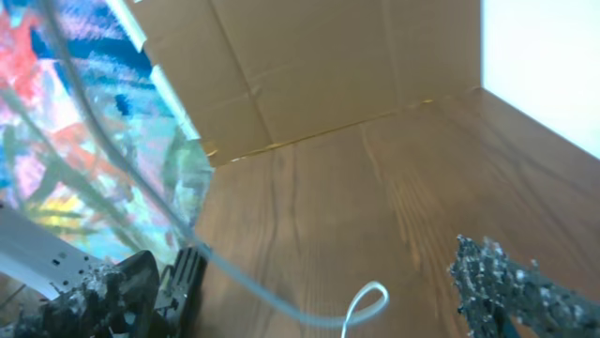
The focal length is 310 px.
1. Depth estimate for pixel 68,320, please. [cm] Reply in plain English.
It's 6.1 centimeters away.
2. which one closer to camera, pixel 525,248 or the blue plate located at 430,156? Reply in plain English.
I don't see any blue plate in this image.
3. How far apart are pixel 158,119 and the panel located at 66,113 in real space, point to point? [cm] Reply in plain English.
Straight line: 26.3 centimeters.
